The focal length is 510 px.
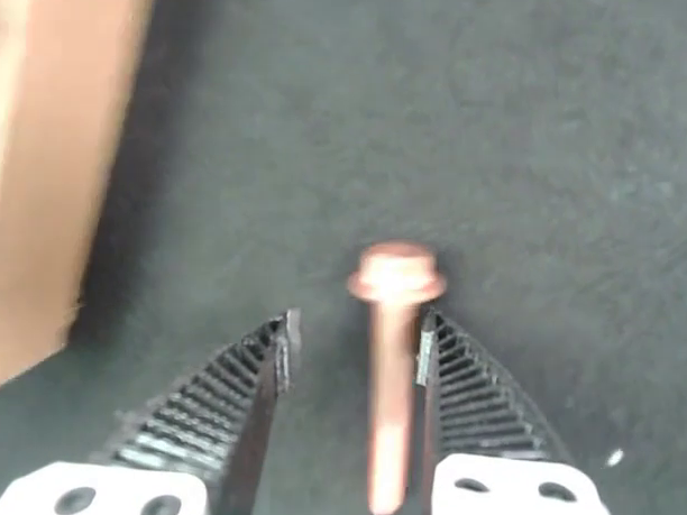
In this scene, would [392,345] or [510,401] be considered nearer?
[510,401]

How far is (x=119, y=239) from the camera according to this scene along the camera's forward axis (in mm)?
156

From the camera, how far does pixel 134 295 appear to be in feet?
0.53

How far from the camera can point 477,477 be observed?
0.08 meters

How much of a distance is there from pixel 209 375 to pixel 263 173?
6.3cm

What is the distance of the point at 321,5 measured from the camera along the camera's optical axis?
0.13 meters

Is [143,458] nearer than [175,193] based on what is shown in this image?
Yes

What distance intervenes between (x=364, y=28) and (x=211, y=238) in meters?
0.07

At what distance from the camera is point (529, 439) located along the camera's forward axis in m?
0.09

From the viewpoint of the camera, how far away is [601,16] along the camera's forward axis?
120mm

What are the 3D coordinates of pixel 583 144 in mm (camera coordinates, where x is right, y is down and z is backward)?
(60, -28, -128)

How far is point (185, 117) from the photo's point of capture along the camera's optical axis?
14.4 centimetres

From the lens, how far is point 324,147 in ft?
0.46

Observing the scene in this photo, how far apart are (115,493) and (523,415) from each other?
67 millimetres

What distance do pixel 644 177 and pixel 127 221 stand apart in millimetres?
143

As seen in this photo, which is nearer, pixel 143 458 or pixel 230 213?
pixel 143 458

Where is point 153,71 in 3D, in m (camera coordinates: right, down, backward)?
(-0.053, -0.052, -0.142)

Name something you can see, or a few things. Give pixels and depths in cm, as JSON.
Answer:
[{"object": "black table", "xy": [518, 141], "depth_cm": 13.0}]
